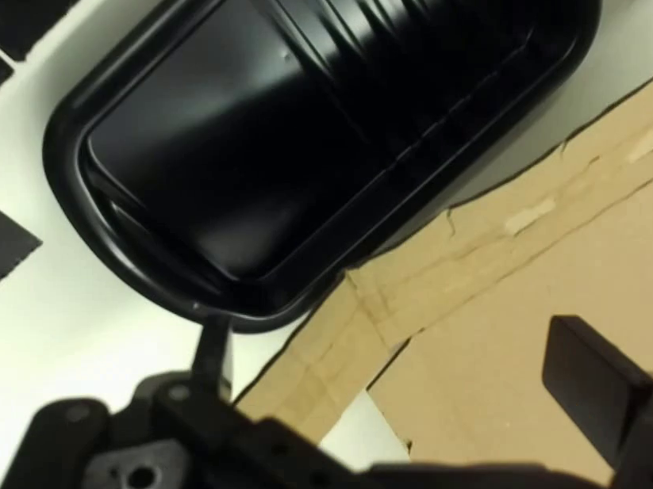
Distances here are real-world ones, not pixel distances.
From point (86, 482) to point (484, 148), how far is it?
0.260 metres

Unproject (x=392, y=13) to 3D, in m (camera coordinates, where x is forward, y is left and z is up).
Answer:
(0.278, -0.030, 0.107)

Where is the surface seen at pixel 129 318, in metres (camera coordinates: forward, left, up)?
(0.302, 0.105, -0.040)

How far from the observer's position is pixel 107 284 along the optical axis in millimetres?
289

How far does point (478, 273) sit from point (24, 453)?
19.4 cm

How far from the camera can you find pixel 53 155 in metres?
0.223

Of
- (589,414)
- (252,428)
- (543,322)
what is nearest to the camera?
(252,428)

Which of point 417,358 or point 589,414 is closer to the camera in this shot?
point 589,414

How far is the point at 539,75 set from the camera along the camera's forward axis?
0.985ft

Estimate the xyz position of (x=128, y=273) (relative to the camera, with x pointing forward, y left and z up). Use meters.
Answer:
(0.256, 0.090, -0.013)

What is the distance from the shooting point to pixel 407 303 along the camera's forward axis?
237 millimetres

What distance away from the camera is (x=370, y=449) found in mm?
426

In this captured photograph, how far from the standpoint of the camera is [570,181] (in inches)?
9.13

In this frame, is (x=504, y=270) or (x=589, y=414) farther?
(x=504, y=270)

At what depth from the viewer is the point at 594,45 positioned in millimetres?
334

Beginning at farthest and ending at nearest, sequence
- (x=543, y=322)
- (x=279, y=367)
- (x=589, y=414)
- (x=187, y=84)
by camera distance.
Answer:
(x=543, y=322), (x=187, y=84), (x=279, y=367), (x=589, y=414)

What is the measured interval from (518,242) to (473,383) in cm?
7.6

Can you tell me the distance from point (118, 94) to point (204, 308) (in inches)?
4.36

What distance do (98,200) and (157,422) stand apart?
0.514 ft

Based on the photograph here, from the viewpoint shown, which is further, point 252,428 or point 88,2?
point 88,2

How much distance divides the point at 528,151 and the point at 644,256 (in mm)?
97

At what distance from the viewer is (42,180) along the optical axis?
0.254 m

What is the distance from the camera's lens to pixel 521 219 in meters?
0.234
